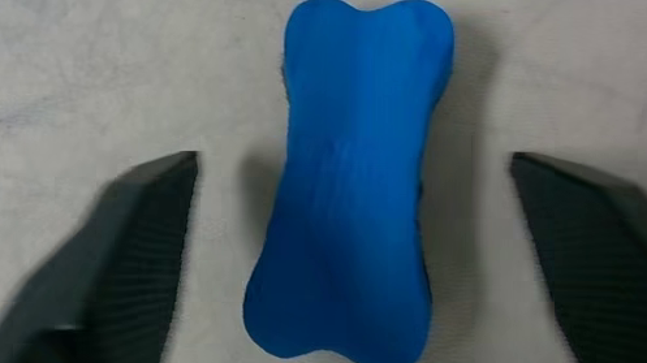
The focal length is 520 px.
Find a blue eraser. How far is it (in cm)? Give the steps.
Pixel: (337, 284)
Endpoints: (331, 350), (380, 10)
Size in pixels = sqrt((380 - 331)^2 + (350 - 10)^2) = 344 px
Real size ≈ 6.6 cm
Distance = focal length * real size / size in pixels = 520 * 6.6 / 344 = 10.0 cm
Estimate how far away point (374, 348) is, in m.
0.090
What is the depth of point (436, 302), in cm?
10.5
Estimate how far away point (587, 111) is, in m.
0.111
